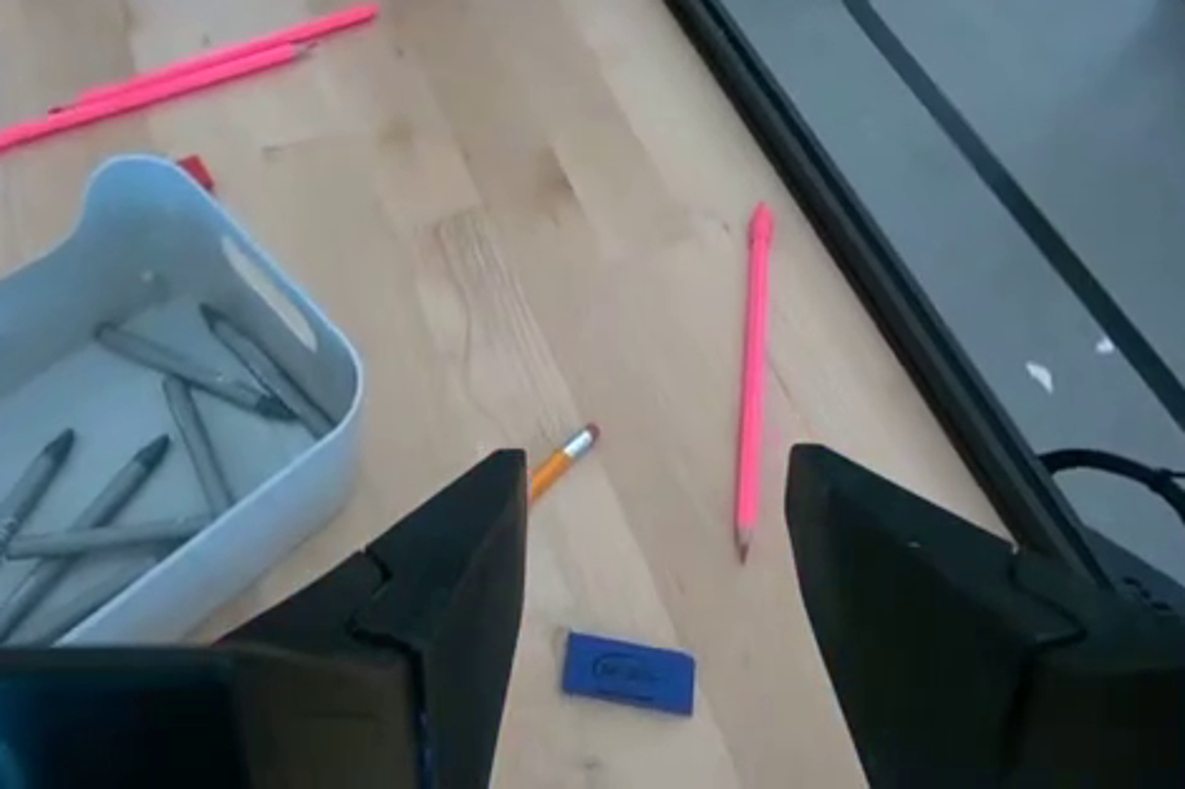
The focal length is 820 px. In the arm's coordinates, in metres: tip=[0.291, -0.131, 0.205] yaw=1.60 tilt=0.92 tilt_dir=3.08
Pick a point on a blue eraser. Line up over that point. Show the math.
Blue eraser: pixel (629, 669)
Spot straight below the gripper: (529, 705)
Offset right in the image ~ 0.035 m
Offset up in the image ~ 0.012 m
Image right, in the arm's axes = (cos(yaw), sin(yaw)) = (cos(1.60), sin(1.60)) = (-0.029, 1.000)
Image up, in the arm's axes = (-sin(yaw), cos(yaw)) = (-1.000, -0.029)
Move = offset right * image right + offset up * image up = 0.035 * (-0.029, 1.000) + 0.012 * (-1.000, -0.029) = (-0.013, 0.035) m
New position = tip + move = (0.291, -0.131) + (-0.013, 0.035) = (0.278, -0.096) m
Distance to move = sqrt((-0.013)**2 + 0.035**2) = 0.037 m
Lined up before the move (within 0.02 m)? 0.037 >= 0.02, so no
